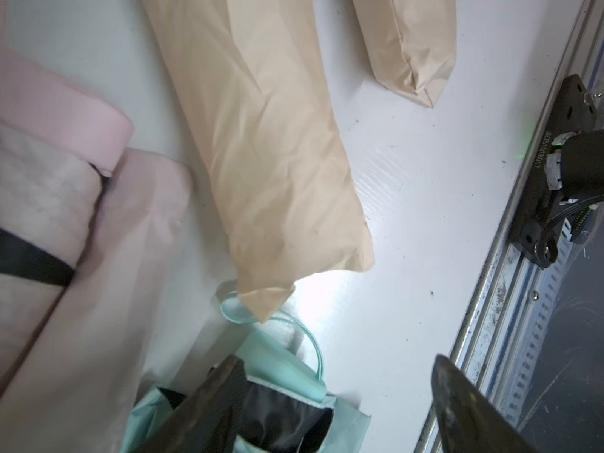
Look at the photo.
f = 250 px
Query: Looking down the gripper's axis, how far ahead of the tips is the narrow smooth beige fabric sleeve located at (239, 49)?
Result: 2.2 in
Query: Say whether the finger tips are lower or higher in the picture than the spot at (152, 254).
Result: Lower
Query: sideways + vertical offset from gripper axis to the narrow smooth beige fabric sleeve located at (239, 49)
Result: Left 1.5 in, then up 4.0 in
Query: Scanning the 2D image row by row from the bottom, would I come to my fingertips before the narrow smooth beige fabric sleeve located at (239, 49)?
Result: Yes
